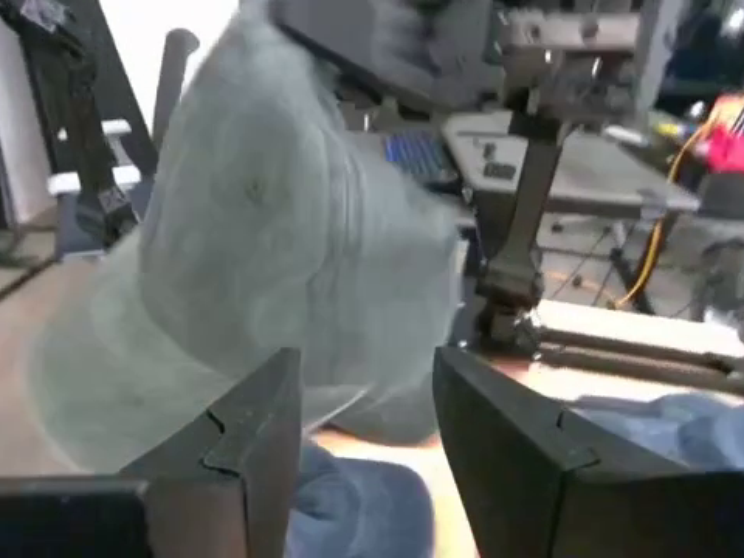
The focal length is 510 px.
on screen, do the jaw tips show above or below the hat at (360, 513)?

above

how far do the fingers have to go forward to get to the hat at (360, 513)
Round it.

approx. 11 in

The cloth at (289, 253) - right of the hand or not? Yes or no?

no

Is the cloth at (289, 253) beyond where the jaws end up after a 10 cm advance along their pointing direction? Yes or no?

no

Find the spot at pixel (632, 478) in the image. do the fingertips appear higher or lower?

higher

